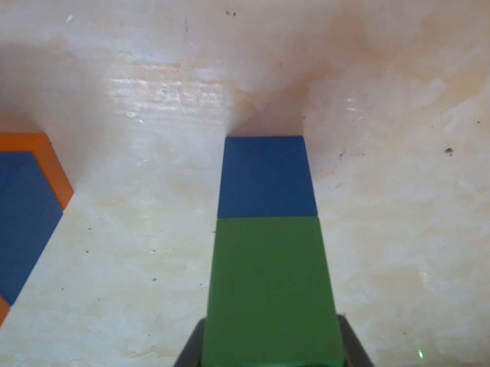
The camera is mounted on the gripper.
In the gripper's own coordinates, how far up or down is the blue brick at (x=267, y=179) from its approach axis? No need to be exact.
3 cm up
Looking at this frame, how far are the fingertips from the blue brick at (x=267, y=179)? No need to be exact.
about 4 cm
